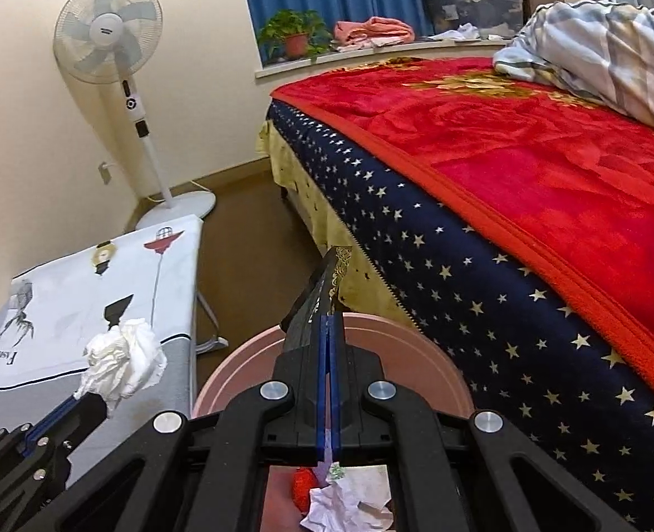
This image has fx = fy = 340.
| the surface at (388, 125) distance from viewpoint (metres) | 0.409 |
| the surface at (261, 15) distance from lens (metres) | 1.668 |
| camera range gap the surface at (135, 159) over the surface at (505, 108) (metres) | 0.997 |
| the surface at (376, 472) depth from viewpoint (metres) | 0.356 |
| the surface at (103, 82) distance from viewpoint (metres) | 0.971 |
| distance from the surface at (135, 159) to the surface at (580, 386) (metres) | 1.732 |
| the surface at (580, 386) depth estimate (metres) | 0.132 |
| Euclidean distance the surface at (388, 125) to the surface at (261, 15) (metres) | 1.911 |
